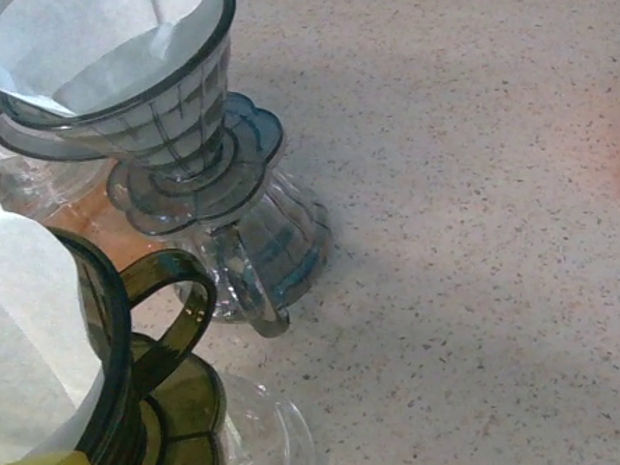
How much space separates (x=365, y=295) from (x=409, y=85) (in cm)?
18.8

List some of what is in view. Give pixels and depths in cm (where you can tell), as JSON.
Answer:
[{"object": "grey dripper", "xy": [193, 131], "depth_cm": 24.3}, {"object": "green dripper", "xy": [144, 425]}]

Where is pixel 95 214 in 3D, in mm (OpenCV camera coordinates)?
(-128, -10, 341)

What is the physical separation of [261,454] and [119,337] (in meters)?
0.167

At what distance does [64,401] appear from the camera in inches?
7.85

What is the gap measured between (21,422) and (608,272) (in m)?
0.291

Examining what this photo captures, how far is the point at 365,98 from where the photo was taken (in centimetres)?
43.8

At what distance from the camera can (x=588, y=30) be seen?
413 mm

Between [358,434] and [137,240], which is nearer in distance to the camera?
[358,434]

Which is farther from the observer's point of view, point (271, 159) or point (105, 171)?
point (105, 171)

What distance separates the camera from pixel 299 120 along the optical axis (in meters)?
0.444

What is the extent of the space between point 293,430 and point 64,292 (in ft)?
0.556

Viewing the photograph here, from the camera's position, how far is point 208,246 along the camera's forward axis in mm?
276

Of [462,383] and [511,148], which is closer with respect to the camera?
[462,383]

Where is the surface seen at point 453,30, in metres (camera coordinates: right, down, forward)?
(0.119, -0.167, 0.457)

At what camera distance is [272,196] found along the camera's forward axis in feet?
0.986

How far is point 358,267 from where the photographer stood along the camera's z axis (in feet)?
1.134

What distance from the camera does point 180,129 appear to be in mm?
234
